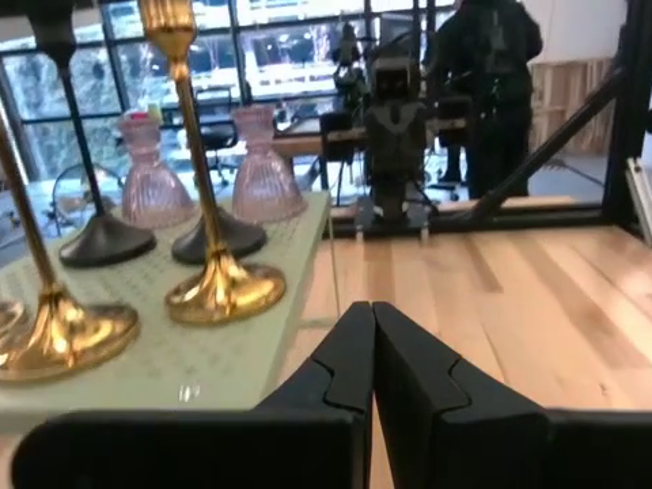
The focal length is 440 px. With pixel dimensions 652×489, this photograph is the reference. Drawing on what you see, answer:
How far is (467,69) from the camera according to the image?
204.2cm

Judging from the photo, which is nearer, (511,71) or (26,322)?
(26,322)

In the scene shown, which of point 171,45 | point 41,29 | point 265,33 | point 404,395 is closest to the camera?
point 404,395

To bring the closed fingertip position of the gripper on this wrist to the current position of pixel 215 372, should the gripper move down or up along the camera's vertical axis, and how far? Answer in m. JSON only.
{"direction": "down", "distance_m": 0.036}

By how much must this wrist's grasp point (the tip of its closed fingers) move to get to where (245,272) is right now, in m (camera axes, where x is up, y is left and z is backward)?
(0.004, 0.059, -0.149)

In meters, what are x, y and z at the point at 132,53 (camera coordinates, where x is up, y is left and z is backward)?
(1.916, 1.942, -4.433)

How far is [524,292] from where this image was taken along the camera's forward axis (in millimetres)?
543

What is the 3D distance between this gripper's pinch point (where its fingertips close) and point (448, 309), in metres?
0.438

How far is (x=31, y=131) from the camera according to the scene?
460.7 centimetres

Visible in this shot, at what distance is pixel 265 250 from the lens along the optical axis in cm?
32.5

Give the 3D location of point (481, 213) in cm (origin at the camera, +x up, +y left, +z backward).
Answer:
(5.2, -26.4, -74.3)

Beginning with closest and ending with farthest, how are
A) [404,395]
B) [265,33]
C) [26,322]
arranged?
[404,395] → [26,322] → [265,33]

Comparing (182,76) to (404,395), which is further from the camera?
(182,76)

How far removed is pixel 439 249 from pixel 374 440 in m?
0.407

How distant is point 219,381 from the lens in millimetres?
185

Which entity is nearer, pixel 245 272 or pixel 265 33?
pixel 245 272

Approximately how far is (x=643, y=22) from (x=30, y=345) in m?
0.806

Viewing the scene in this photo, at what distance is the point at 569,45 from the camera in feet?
13.725

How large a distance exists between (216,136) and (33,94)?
2025mm

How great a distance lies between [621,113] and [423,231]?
0.350 m

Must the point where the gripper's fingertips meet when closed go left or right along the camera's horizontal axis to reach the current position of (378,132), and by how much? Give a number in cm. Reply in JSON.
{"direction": "right", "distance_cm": 5.3}

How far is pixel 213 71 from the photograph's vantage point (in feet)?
14.854

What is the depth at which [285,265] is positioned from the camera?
0.979 feet

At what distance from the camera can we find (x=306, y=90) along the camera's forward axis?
4511mm

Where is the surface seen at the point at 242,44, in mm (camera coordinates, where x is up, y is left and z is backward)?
(2013, 838, -4435)

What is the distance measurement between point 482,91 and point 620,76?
1421 millimetres
